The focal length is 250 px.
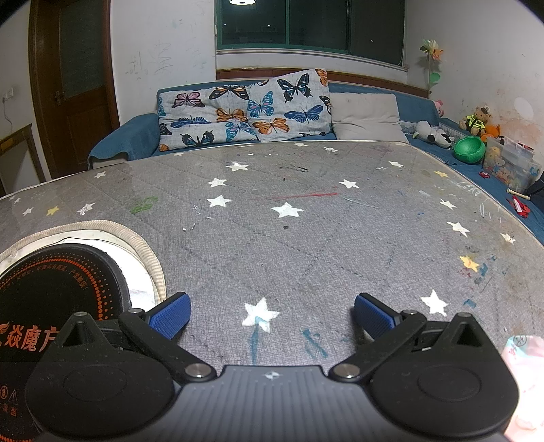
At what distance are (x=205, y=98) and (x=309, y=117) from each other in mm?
662

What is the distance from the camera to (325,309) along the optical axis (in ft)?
0.571

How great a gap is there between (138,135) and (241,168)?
1018mm

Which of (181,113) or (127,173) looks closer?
(127,173)

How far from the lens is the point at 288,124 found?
1437 mm

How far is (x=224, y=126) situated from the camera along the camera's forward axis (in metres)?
1.366

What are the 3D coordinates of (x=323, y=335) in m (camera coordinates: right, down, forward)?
(0.034, 0.068, 0.157)

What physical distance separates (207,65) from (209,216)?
1674mm

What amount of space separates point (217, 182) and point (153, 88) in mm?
1654

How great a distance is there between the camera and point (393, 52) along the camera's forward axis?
1971 millimetres

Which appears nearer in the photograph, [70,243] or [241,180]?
[70,243]

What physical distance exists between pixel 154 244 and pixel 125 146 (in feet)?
3.237

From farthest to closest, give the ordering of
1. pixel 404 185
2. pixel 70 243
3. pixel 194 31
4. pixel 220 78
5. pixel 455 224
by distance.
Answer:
pixel 220 78
pixel 194 31
pixel 404 185
pixel 455 224
pixel 70 243

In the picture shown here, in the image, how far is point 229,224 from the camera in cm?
25.3

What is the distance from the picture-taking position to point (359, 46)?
193.0 centimetres

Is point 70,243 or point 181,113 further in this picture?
point 181,113

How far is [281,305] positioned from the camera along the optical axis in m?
0.177

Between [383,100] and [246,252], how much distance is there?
1754 millimetres

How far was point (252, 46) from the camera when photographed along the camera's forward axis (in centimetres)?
183.3

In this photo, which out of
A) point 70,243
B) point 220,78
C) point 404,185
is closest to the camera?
point 70,243

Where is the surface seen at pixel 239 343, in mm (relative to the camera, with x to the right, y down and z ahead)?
(-22, 71, 151)

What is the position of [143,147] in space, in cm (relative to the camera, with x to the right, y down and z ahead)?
(-66.7, -44.6, 111.2)

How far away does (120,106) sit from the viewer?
56.22 inches
